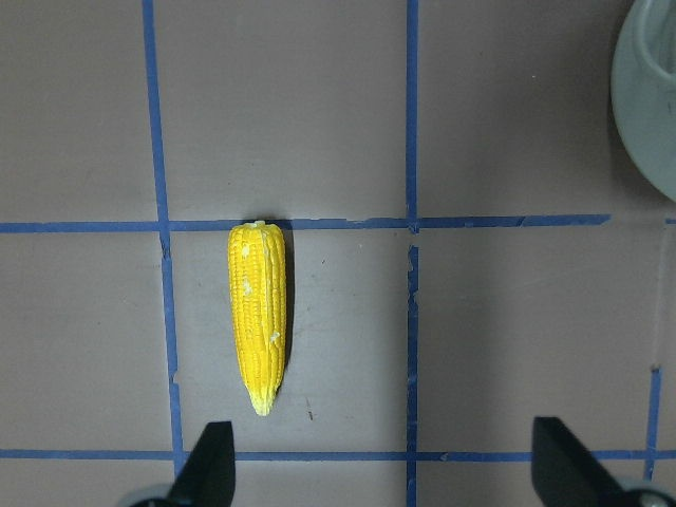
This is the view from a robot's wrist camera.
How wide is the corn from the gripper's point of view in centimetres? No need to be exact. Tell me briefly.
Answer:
5 cm, roughly.
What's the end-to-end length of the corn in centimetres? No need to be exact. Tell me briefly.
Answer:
About 19 cm, I think.
